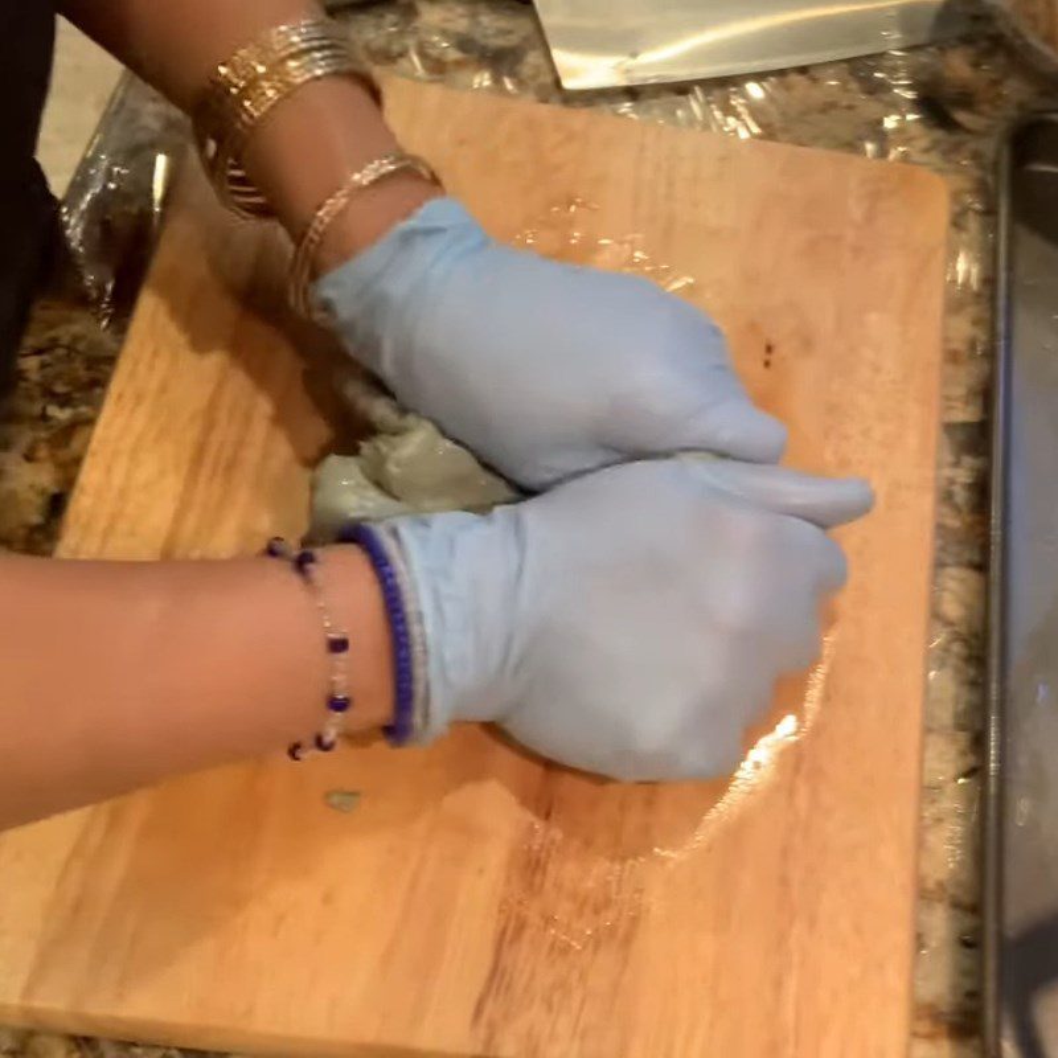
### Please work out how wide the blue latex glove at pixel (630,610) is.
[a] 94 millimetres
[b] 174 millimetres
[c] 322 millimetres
[a] 94 millimetres

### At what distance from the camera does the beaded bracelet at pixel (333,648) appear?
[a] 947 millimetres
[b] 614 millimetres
[b] 614 millimetres

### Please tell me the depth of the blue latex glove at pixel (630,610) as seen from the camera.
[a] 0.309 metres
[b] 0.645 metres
[b] 0.645 metres

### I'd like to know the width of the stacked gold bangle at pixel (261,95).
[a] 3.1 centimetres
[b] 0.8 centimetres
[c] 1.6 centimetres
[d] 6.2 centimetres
[d] 6.2 centimetres

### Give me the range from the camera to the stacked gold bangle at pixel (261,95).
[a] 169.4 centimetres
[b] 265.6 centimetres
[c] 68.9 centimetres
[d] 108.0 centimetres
[c] 68.9 centimetres

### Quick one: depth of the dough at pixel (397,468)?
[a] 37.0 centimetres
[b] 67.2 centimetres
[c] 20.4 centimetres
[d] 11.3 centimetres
[b] 67.2 centimetres

